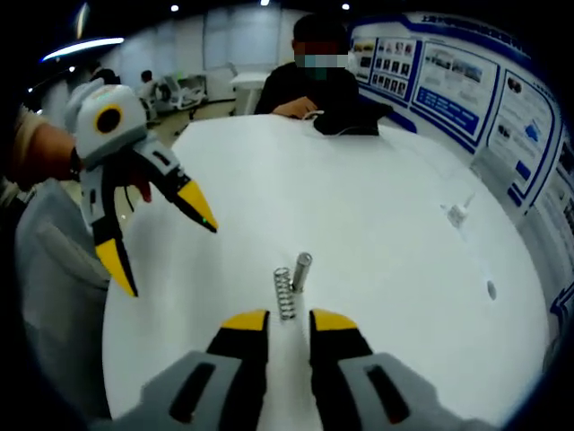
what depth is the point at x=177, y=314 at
About 14.9 cm.
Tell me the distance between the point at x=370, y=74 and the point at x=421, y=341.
About 386.5 cm.
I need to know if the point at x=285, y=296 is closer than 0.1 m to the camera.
No.
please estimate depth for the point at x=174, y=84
About 164.4 cm.
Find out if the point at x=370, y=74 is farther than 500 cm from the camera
No.
